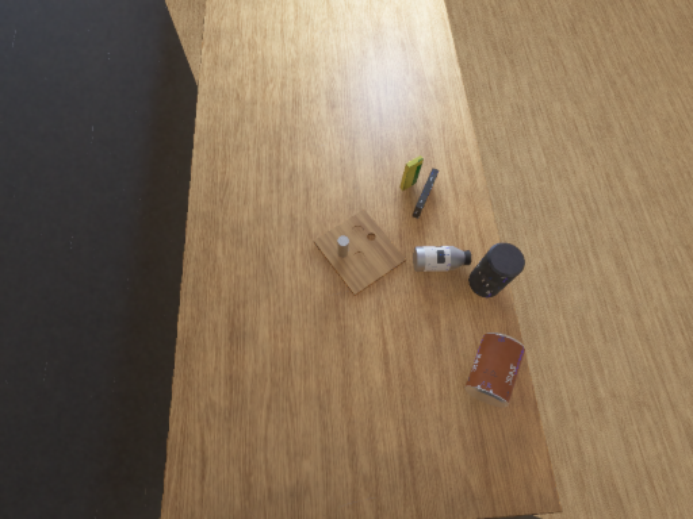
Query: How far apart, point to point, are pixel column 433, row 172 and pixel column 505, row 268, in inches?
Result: 10.9 in.
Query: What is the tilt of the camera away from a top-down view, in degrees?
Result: 23°.
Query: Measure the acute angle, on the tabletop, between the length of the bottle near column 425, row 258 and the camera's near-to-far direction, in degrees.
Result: 84°.
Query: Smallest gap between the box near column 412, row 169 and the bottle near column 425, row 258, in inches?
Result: 5.8 in.
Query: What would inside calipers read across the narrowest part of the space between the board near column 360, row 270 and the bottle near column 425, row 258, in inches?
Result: 0.6 in.
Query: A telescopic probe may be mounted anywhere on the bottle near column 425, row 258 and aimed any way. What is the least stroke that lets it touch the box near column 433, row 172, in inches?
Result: 3.1 in.
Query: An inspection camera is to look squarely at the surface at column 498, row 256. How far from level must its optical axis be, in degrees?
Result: 89°.
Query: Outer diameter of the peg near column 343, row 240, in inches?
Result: 0.8 in.
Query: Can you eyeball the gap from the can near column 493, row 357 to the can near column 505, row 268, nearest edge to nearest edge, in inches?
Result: 3.2 in.
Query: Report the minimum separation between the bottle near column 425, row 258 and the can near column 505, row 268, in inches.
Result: 0.4 in.
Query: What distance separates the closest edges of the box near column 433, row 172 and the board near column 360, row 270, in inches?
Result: 2.9 in.
